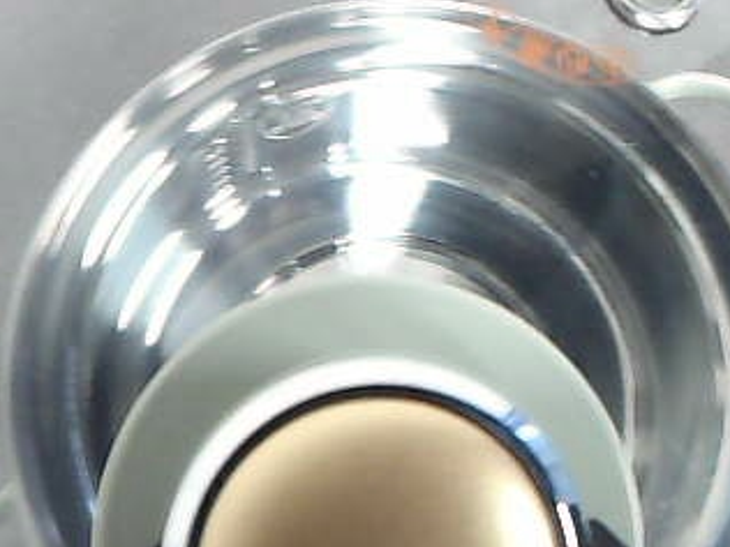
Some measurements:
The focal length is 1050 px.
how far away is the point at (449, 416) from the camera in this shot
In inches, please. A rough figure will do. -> approximately 4 inches
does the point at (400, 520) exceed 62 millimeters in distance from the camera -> yes
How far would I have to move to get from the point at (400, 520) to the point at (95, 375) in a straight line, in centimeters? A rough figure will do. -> approximately 22 centimeters
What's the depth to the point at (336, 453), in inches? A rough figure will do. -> approximately 4 inches
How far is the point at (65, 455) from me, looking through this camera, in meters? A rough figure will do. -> approximately 0.30 meters
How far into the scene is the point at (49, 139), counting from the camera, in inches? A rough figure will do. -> approximately 19 inches
